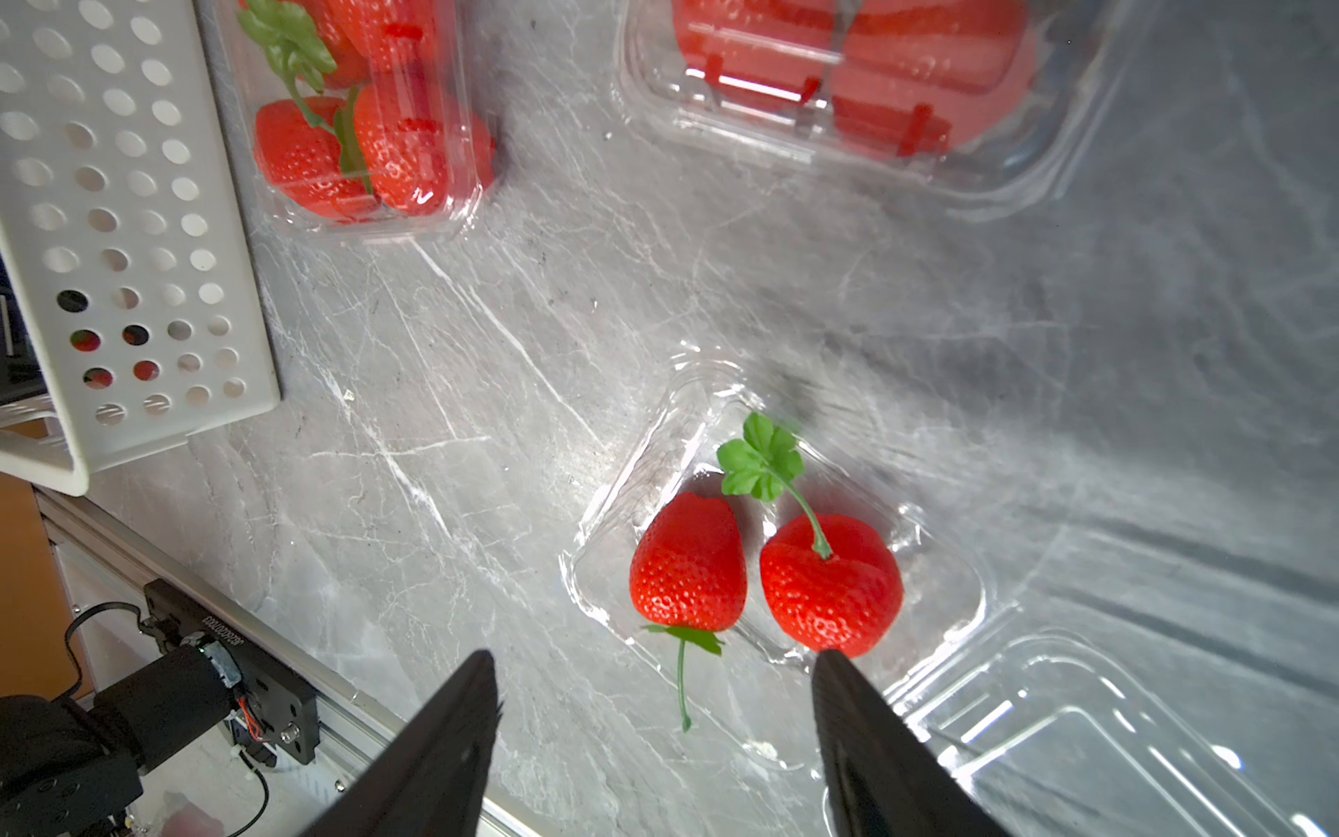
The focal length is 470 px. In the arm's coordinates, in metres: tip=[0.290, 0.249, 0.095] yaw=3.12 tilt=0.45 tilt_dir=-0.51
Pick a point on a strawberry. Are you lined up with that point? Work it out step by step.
Strawberry: at (685, 579)
Where the gripper would land: (749, 503)
Gap right in the picture: about -0.013 m
Gap up in the picture: about -0.013 m
Picture right, in the arm's axes = (cos(yaw), sin(yaw)) = (cos(3.12), sin(3.12)) = (-1.000, 0.022)
Picture up, in the arm's axes = (-sin(yaw), cos(yaw)) = (-0.022, -1.000)
Move = gap right * picture right + gap up * picture up = -0.013 * (-1.000, 0.022) + (-0.013) * (-0.022, -1.000) = (0.013, 0.013) m
Target = tip + move = (0.290, 0.249) + (0.013, 0.013) = (0.303, 0.262) m
Length of the move = sqrt(0.013^2 + 0.013^2) = 0.018 m
Lined up (within 0.02 m)? 0.018 < 0.02, so yes
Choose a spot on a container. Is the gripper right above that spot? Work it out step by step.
Container: at (955, 97)
Where the gripper would land: (749, 503)
Gap right in the picture: about 0.044 m
Gap up in the picture: about 0.105 m
Picture right, in the arm's axes = (cos(yaw), sin(yaw)) = (cos(3.12), sin(3.12)) = (-1.000, 0.022)
Picture up, in the arm's axes = (-sin(yaw), cos(yaw)) = (-0.022, -1.000)
Move = gap right * picture right + gap up * picture up = 0.044 * (-1.000, 0.022) + 0.105 * (-0.022, -1.000) = (-0.046, -0.104) m
Target = tip + move = (0.290, 0.249) + (-0.046, -0.104) = (0.244, 0.145) m
Length of the move = sqrt((-0.046)^2 + (-0.104)^2) = 0.114 m
Lined up (within 0.02 m)? 0.114 >= 0.02, so no
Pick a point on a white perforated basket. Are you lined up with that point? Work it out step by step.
White perforated basket: at (123, 245)
Where the gripper would land: (749, 503)
Gap right in the picture: about -0.258 m
Gap up in the picture: about 0.083 m
Picture right, in the arm's axes = (cos(yaw), sin(yaw)) = (cos(3.12), sin(3.12)) = (-1.000, 0.022)
Picture up, in the arm's axes = (-sin(yaw), cos(yaw)) = (-0.022, -1.000)
Move = gap right * picture right + gap up * picture up = -0.258 * (-1.000, 0.022) + 0.083 * (-0.022, -1.000) = (0.256, -0.089) m
Target = tip + move = (0.290, 0.249) + (0.256, -0.089) = (0.546, 0.160) m
Length of the move = sqrt(0.256^2 + (-0.089)^2) = 0.271 m
Lined up (within 0.02 m)? 0.271 >= 0.02, so no
